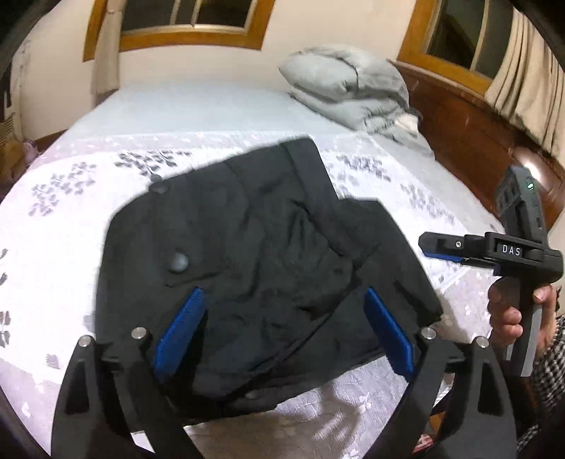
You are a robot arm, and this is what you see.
Q: Where along the depth axis is pixel [383, 118], counting from the camera? A rough figure will do.
A: 100 cm
Q: Determine whether pixel [270, 121] is positioned farther from the camera than pixel [406, 83].
A: Nope
Q: Estimate the distance from the camera to pixel [241, 371]. A rough figure will do.
A: 15 cm
